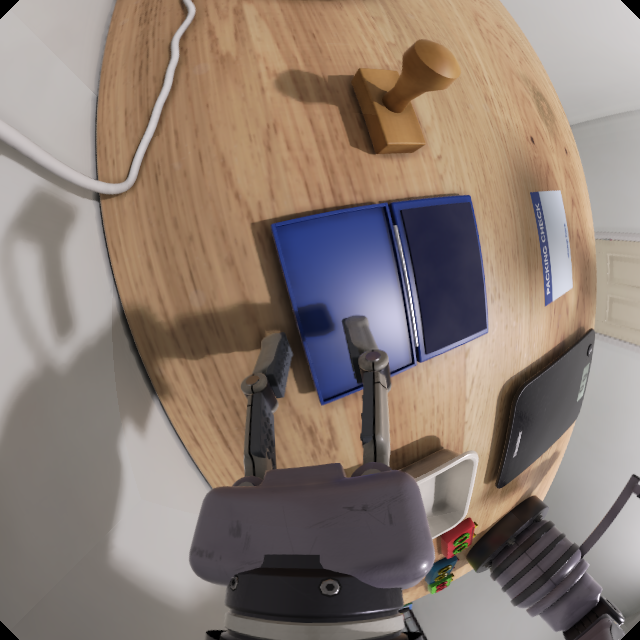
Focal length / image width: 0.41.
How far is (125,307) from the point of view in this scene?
134mm

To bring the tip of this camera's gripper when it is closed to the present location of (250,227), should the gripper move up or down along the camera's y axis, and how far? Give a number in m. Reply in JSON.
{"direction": "up", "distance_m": 0.070}

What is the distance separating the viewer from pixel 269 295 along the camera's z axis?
0.502 ft

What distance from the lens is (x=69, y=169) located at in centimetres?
6.3

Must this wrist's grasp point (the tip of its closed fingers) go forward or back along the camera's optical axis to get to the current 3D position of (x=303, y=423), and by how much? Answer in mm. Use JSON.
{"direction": "forward", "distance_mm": 46}

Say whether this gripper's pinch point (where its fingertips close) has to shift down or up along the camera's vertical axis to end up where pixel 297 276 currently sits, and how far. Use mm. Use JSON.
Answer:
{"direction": "up", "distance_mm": 40}

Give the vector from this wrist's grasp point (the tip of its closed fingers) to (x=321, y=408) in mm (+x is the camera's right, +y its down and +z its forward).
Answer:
(3, 44, 47)

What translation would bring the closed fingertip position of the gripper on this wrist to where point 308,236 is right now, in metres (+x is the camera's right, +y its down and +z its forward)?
(-0.004, -0.062, 0.012)

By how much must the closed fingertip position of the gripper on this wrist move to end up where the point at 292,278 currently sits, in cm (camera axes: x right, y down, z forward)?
(-1.3, -3.9, 1.4)

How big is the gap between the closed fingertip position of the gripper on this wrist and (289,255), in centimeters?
5.4

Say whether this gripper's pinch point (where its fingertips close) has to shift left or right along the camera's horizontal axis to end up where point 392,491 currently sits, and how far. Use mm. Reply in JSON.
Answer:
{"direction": "right", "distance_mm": 17}

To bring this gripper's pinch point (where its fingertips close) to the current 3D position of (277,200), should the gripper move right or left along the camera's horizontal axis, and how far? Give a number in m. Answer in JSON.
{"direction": "left", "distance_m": 0.023}

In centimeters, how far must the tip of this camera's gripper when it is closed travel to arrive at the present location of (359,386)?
5.3

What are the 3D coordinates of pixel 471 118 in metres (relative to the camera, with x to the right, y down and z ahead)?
(0.130, -0.173, 0.154)

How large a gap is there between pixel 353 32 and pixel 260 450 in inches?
10.97

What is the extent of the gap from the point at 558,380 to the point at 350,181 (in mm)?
319

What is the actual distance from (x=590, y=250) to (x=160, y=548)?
534mm

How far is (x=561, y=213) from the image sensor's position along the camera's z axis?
0.643 feet

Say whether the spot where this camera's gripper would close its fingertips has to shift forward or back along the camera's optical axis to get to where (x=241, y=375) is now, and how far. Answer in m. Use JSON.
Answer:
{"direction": "forward", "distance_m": 0.030}

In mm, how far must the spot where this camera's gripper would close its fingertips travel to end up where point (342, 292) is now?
43
